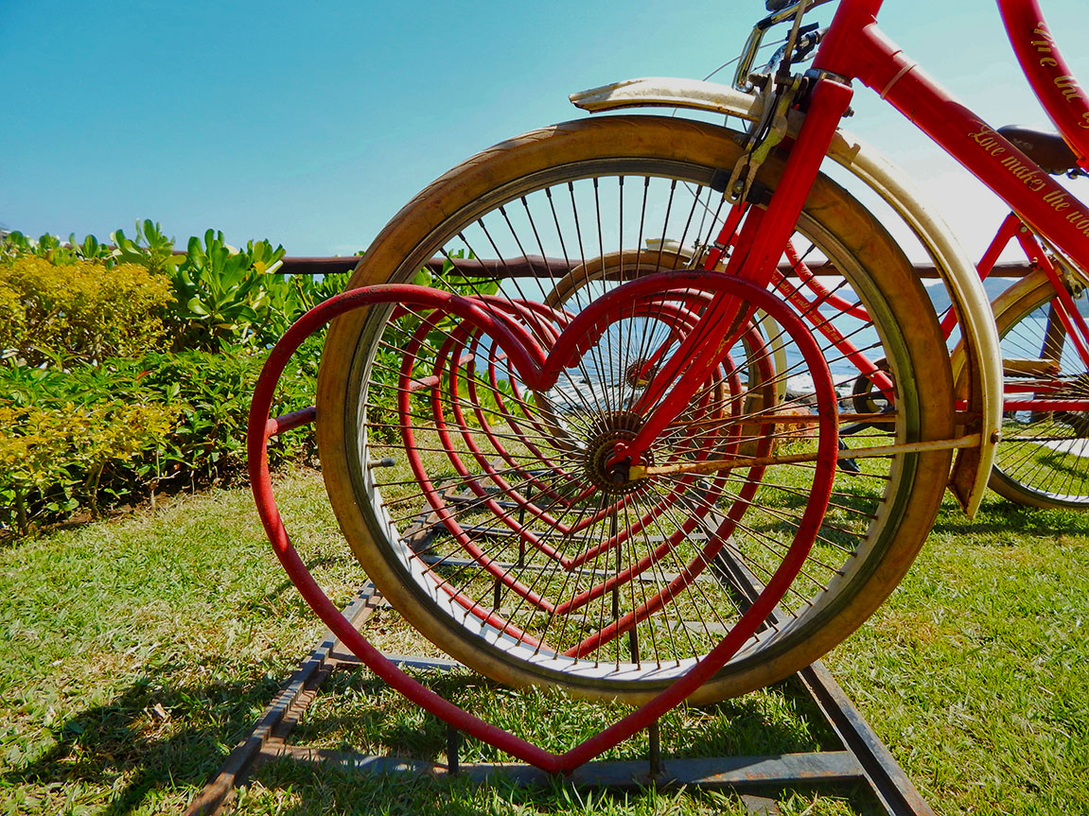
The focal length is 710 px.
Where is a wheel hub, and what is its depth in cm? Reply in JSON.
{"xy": [606, 450], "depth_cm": 76.5}
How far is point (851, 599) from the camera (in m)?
0.74
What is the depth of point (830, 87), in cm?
65.8
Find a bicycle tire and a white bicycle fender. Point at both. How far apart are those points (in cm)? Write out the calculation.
Bicycle tire: pixel (675, 164), depth: about 69.4 cm
White bicycle fender: pixel (910, 211), depth: about 67.5 cm
Offset in the image plane: about 22.9 cm
Depth offset = 69.4 - 67.5 = 1.9 cm
Straight-line distance = sqrt(offset in the image plane^2 + depth offset^2) = sqrt(22.9^2 + 1.9^2) = 23.0 cm
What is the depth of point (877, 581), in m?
0.73
